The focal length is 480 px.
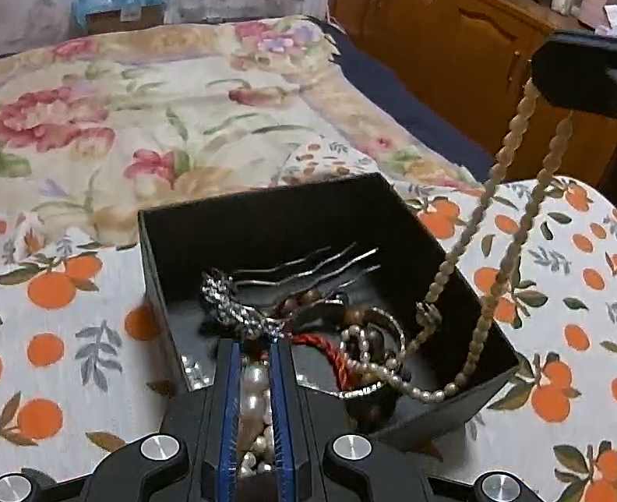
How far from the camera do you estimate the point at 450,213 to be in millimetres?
332

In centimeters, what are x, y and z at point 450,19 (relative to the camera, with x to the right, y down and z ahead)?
(52.3, -80.9, 150.9)

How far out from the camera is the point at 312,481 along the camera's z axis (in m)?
0.08

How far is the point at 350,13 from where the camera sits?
2.00m

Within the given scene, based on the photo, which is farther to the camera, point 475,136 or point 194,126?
point 475,136

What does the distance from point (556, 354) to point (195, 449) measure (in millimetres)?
251

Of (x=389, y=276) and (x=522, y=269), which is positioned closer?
(x=389, y=276)

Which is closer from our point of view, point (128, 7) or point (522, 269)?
point (522, 269)

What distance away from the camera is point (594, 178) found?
1.20m

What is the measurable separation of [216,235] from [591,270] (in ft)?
0.91

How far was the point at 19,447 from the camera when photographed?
0.17 metres

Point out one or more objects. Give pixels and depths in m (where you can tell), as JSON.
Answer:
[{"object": "beige bead necklace", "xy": [510, 142]}, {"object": "flowered bedspread", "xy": [70, 126], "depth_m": 0.840}, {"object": "white pearl necklace", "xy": [255, 391]}, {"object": "black jewelry box", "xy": [273, 235], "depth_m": 0.245}]

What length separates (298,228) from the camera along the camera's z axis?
249 millimetres

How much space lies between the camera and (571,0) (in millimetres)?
1322

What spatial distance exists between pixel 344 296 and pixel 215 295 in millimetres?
68

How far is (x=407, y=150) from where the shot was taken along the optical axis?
37.09 inches

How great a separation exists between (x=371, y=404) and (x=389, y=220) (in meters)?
0.10

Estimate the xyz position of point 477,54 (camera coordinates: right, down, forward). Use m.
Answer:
(0.585, -0.648, 1.452)
